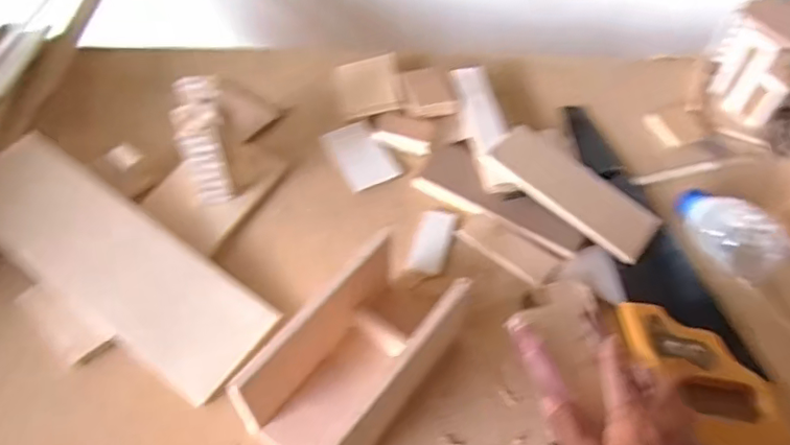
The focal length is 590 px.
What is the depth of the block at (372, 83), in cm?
70.5
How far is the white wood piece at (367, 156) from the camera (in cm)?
66.1
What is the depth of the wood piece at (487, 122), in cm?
65.7
